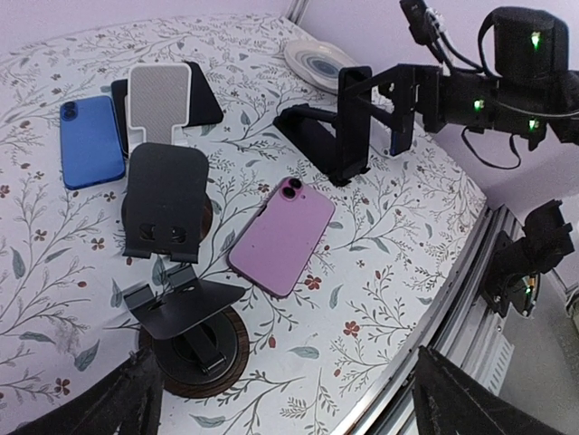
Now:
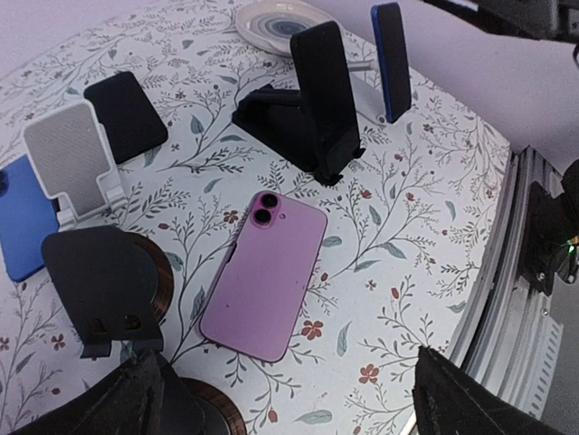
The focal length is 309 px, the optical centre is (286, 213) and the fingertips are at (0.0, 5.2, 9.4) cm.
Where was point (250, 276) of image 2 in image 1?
[274, 230]
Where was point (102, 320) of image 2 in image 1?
[154, 228]
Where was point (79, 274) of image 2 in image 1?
[155, 181]
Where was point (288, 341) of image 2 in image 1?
[293, 285]
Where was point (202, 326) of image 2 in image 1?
[230, 256]
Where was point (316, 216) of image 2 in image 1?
[327, 204]
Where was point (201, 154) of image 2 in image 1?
[246, 139]
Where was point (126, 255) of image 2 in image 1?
[201, 175]
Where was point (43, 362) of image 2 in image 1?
[77, 257]
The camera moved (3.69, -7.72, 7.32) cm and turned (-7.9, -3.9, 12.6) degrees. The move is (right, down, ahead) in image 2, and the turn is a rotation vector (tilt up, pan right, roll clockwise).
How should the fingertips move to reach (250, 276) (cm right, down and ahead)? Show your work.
In image 1: (274, 230)
Lens distortion: small
Without the rotation = (274, 230) rotated by (7.9, 3.9, -12.6) degrees = (294, 188)
Disparity in y = 188 - 276 = -88 px
Pixels from centre = 188 - 213 = -25 px
Depth = (focal length * move down - pixels from centre * move ahead) / disparity = (309 * (-7.72) - (-25) * 7.32) / (-88) = (-2385.48 - (-183)) / (-88) = -2202.48 / (-88) = 25.0 cm
Right of the camera = (x - centre x) * depth / focal length = (250 - 286) * 25.0 / 309 = -2.9 cm
Down from the camera = (y - centre y) * depth / focal length = (276 - 213) * 25.0 / 309 = 5.1 cm
From the fingertips = (right, down, depth) - fingertips = (-2.9, 5.1, 25.0) - (0.0, 5.2, 9.4) = (-2.9, -0.1, 15.6) cm
Would closing now pinch that exact spot? no
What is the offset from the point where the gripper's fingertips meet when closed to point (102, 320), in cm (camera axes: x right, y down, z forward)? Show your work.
In image 1: (154, 228)
Lens distortion: too large to triangulate
Estimated depth ~ 18.8 cm
Right of the camera ~ -13.4 cm
Down from the camera ~ 7.8 cm
From the fingertips = (right, down, depth) - fingertips = (-13.4, 7.8, 18.8) - (0.0, 5.2, 9.4) = (-13.4, 2.6, 9.4) cm
Would closing now pinch that exact spot? no
